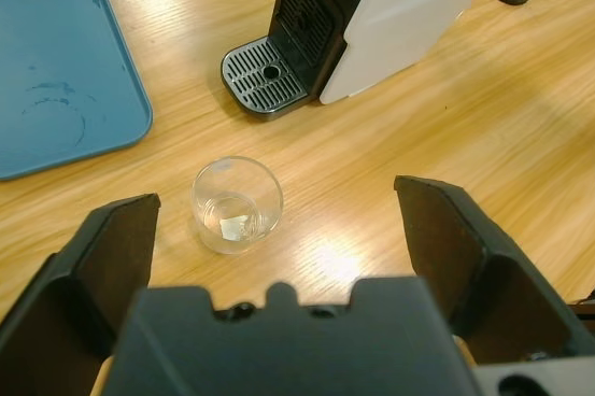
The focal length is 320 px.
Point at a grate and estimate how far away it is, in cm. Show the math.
Position in the image: (256, 73)
Endpoints: (239, 47), (281, 109)
Size in pixels = √((281 - 239)² + (109 - 47)²) = 75 px
Real size ≈ 8.3 cm
Depth = focal length · real size / size in pixels = 320 · 8.3 / 75 = 35.4 cm
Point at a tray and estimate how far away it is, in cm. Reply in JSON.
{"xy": [43, 87], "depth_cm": 31.6}
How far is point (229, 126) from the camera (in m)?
0.352
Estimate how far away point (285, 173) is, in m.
0.353
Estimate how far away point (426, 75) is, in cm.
43.4
